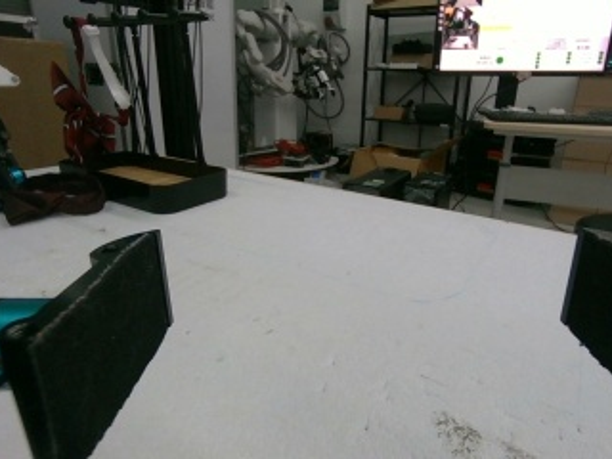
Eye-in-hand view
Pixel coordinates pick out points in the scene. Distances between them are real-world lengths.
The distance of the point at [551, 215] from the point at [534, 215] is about 0.10 metres.
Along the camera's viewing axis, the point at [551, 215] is 2.39 metres out.
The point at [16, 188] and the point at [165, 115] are 1.13 metres apart.
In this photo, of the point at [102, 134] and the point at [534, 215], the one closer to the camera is the point at [102, 134].
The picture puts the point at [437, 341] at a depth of 0.22 metres.
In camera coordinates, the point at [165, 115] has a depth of 1.48 metres.
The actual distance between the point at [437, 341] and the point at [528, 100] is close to 2.98 metres.
